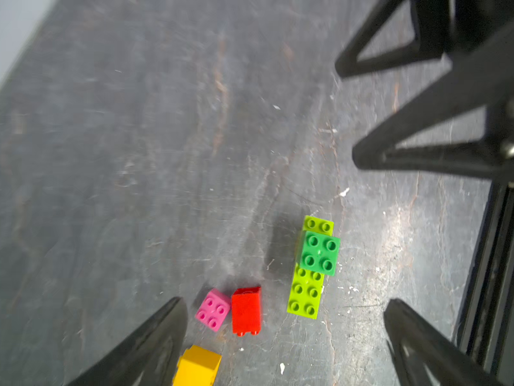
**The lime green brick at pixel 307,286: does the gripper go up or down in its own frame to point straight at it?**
down

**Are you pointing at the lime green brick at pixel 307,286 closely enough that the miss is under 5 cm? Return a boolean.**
false

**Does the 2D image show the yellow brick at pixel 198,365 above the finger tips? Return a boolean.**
false

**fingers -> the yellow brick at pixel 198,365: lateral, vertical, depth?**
9.8 cm to the left / 17.7 cm down / 7.1 cm forward

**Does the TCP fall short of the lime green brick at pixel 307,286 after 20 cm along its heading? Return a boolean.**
false

